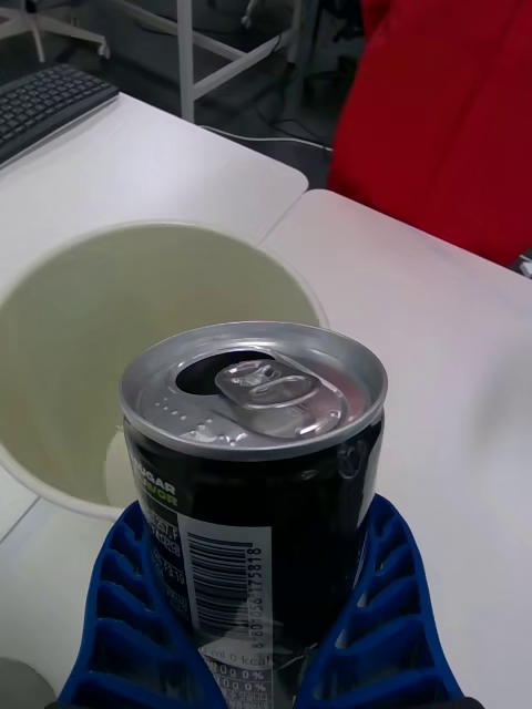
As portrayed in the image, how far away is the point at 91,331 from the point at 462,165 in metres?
0.557

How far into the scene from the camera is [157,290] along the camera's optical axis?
349mm

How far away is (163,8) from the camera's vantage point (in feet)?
9.445

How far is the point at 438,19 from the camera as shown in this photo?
520 mm

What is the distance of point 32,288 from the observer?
278mm

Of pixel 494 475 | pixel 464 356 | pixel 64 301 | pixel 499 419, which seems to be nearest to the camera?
pixel 64 301

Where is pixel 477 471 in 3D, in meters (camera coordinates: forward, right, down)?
(0.478, 0.234, 0.126)

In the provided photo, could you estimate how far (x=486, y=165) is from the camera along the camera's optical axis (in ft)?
1.962

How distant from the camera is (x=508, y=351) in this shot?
22.58 inches

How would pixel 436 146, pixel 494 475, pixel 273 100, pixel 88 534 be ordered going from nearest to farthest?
pixel 88 534 → pixel 494 475 → pixel 436 146 → pixel 273 100

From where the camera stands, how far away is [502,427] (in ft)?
1.676

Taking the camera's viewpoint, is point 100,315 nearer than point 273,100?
Yes

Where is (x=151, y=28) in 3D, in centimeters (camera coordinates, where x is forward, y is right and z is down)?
(275.6, -72.3, -210.1)

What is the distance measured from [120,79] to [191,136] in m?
2.085

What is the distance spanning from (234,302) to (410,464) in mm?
273

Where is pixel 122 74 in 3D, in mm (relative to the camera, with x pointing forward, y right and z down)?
(2396, -789, -1567)

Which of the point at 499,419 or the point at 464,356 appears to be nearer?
the point at 499,419

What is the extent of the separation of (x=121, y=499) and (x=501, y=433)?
16.74 inches

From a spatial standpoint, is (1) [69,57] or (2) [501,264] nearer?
(2) [501,264]

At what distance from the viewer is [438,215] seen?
0.675 meters

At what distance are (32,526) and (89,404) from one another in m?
0.133

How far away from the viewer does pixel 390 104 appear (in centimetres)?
61.2

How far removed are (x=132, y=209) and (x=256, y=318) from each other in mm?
386
